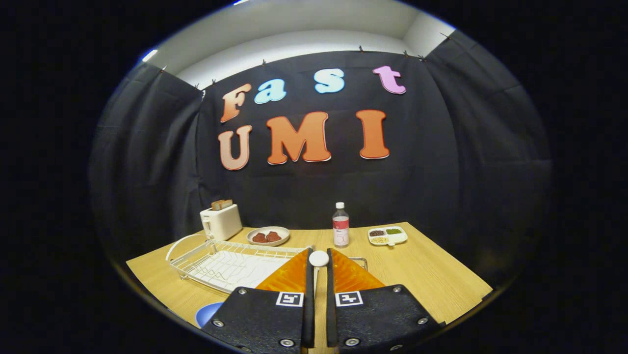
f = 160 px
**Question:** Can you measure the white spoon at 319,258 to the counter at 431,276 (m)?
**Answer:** 0.388 m

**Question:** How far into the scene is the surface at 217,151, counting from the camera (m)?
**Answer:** 0.860 m

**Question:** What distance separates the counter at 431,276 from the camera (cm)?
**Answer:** 26.8 cm

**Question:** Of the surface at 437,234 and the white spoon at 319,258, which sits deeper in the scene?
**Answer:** the surface at 437,234

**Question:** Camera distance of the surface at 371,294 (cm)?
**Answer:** 6.3 cm

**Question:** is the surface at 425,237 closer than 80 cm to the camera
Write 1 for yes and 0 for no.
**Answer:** 1

